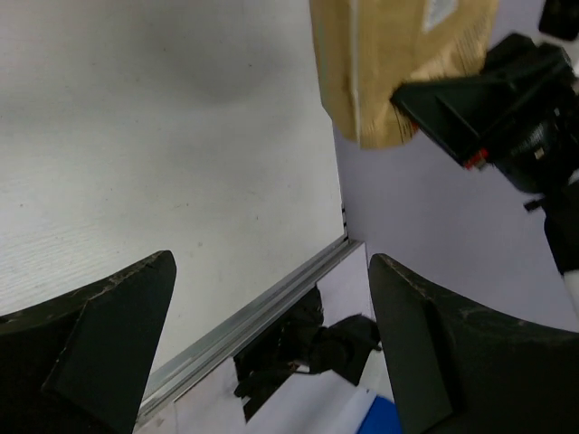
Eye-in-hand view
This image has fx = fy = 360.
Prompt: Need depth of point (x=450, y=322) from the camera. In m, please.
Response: ~0.077 m

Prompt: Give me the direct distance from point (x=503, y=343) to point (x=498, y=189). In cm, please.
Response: ~59.2 cm

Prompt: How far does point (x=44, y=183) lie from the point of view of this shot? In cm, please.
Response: ~27.7 cm

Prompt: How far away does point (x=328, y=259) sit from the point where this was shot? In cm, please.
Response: ~65.9 cm

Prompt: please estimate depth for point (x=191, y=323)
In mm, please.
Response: ~401 mm

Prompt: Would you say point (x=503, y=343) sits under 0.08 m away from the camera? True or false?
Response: true

